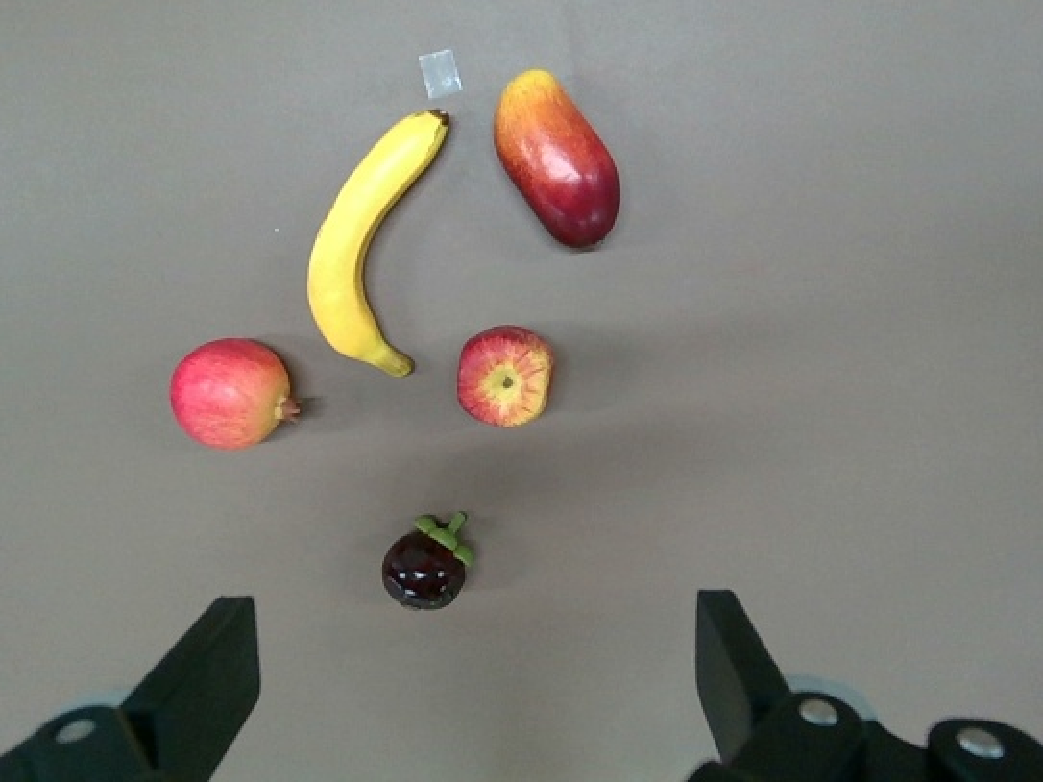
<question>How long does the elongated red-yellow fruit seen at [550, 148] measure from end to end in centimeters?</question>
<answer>about 11.7 cm</answer>
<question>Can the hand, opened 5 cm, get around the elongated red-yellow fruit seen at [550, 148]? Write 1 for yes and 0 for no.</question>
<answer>0</answer>
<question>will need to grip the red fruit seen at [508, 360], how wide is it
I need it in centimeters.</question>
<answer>about 6.1 cm</answer>
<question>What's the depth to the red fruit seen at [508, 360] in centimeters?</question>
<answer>about 49.6 cm</answer>
